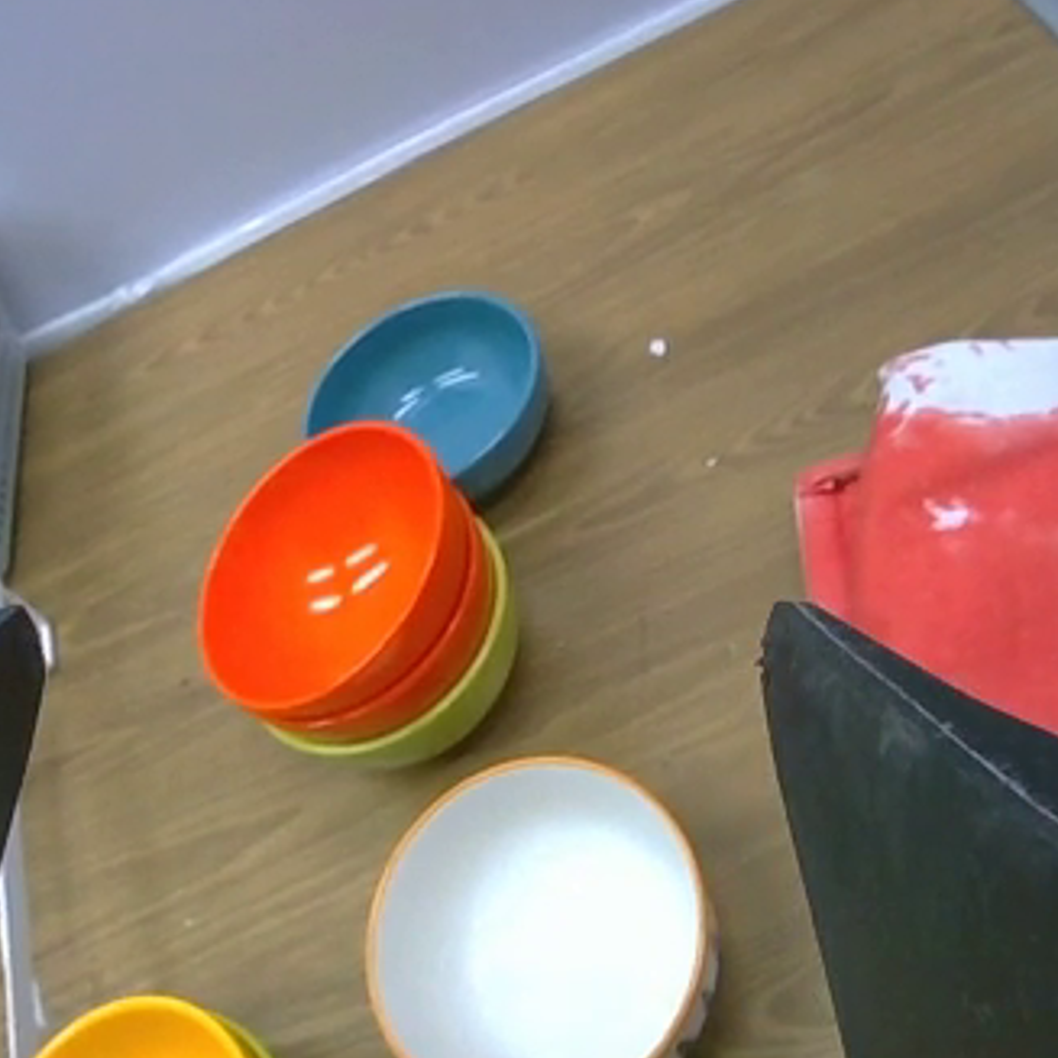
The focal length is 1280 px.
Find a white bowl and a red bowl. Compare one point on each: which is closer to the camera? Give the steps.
White bowl: pixel (541, 936), depth ≈ 43.3 cm
Red bowl: pixel (331, 593), depth ≈ 47.7 cm
Comparison: 43.3 < 47.7
Closer to the camera: white bowl
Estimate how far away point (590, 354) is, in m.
0.597
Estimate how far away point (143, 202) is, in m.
0.778
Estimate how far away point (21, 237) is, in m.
0.782
